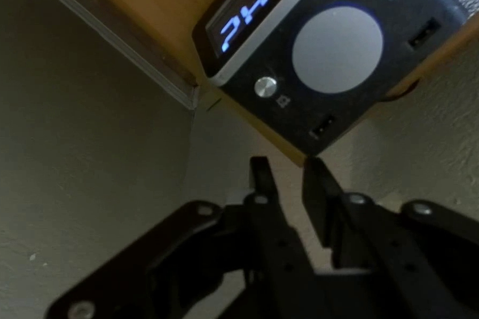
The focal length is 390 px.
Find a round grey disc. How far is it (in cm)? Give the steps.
Pixel: (338, 41)
Opposite edges: (297, 74), (378, 25)
Size in pixels = √((378 - 297)² + (74 - 25)²) = 95 px
Actual size ≈ 3.9 cm
Distance = focal length · actual size / size in pixels = 390 · 3.9 / 95 = 16.0 cm
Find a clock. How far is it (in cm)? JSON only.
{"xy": [334, 10], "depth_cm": 16.5}
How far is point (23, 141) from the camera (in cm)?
44.2
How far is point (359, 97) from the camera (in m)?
0.19
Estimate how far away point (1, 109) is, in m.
0.44
